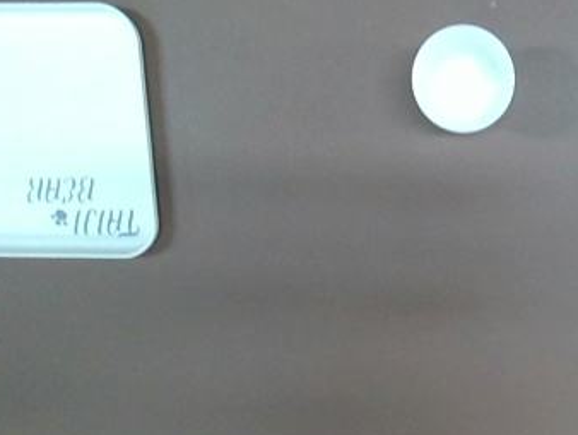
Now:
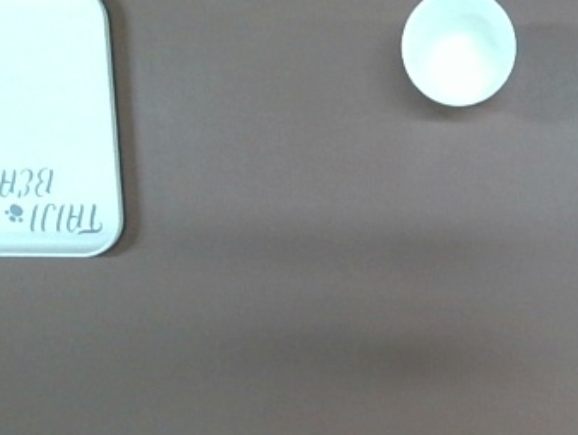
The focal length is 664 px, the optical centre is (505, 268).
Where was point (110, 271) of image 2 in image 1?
[145, 269]
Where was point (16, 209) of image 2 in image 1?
[61, 214]
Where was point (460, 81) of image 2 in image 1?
[464, 104]
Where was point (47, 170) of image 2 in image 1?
[88, 179]
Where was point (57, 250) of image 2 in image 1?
[99, 252]
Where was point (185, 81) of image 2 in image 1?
[212, 98]
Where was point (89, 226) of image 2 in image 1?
[128, 230]
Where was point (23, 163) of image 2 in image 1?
[66, 172]
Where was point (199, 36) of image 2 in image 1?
[224, 58]
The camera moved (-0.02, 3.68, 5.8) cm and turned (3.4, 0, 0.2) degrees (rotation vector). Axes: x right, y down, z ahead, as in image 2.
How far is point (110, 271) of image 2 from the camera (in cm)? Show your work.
In image 1: (145, 269)
Lens distortion: small
Corrected for the turn = (145, 269) rotated by (-3.4, 0, -0.2) degrees = (144, 310)
Parallax in y = 310 - 271 = 39 px
Pixels from centre = 310 - 268 = 42 px
Depth = (focal length * move down - pixels from centre * move ahead) / parallax = (664 * 3.68 - 42 * 5.8) / 39 = (2443.52 - 243.6) / 39 = 2199.92 / 39 = 56.4 cm
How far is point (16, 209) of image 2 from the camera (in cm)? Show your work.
In image 1: (61, 214)
Lens distortion: too large to triangulate
Estimated depth: about 54.6 cm
